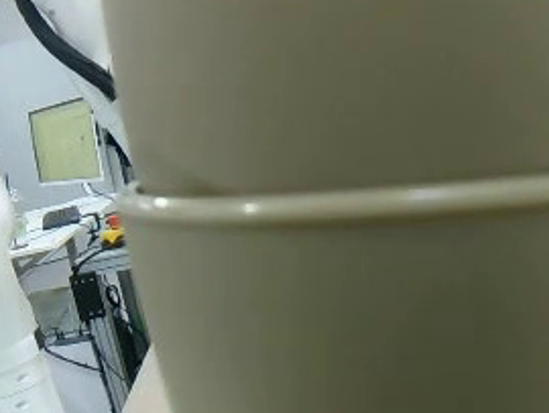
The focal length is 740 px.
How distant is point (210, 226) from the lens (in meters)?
0.068

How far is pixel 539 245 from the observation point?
0.058 metres

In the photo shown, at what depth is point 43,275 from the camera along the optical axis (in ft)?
7.785

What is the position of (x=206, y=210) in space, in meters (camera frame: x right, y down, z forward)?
(-0.006, 0.000, 0.068)

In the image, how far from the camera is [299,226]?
0.063 metres

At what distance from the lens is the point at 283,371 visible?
0.068 metres

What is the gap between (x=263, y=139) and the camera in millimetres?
65

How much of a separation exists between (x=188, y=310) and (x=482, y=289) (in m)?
0.029

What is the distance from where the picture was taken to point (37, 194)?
3.502 m

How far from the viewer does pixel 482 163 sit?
0.059 meters

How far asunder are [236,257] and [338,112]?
0.016m

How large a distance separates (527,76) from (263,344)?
3.4cm

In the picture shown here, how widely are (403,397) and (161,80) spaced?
3.7 centimetres

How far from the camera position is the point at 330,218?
62 mm

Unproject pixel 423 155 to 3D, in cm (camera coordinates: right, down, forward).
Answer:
(1.2, -0.4, 6.0)

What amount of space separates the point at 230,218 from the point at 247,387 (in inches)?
0.68

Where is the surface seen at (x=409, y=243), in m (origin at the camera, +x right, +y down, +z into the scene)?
(0.011, 0.003, 0.060)
